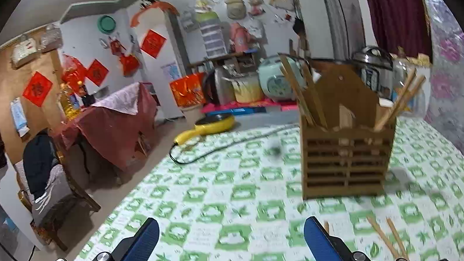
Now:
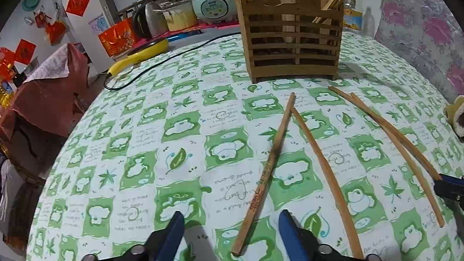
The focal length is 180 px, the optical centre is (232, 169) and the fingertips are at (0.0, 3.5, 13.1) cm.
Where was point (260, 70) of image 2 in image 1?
[312, 190]
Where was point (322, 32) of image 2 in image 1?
[372, 153]
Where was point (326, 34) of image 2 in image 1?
[376, 154]
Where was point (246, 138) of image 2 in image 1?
out of view
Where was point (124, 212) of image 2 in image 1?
out of view
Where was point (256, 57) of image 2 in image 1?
[310, 179]
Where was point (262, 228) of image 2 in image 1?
out of view
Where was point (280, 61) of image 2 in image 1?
[330, 184]
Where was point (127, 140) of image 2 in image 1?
[185, 233]
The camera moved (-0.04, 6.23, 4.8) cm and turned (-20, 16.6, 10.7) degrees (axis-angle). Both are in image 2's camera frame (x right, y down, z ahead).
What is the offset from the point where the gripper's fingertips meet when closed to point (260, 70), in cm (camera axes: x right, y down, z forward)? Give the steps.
Match in image 1: (312, 190)
Lens distortion: too large to triangulate
Estimated depth ≈ 22.3 cm
Right of the camera ≈ 4.0 cm
Down from the camera ≈ -13.8 cm
From the fingertips = (right, down, depth) - fingertips = (4.0, -13.8, 22.3) - (0.0, 3.5, 13.1) = (4.0, -17.3, 9.2) cm
If I closed now, would that point be between the fingertips? no
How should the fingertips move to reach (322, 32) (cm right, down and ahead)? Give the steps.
Match in image 1: (372, 153)
Lens distortion: too large to triangulate
Estimated depth ≈ 17.2 cm
Right of the camera ≈ 12.5 cm
Down from the camera ≈ -19.0 cm
From the fingertips = (right, down, depth) - fingertips = (12.5, -19.0, 17.2) - (0.0, 3.5, 13.1) = (12.5, -22.5, 4.1) cm
If I closed now, would that point be between the fingertips? no
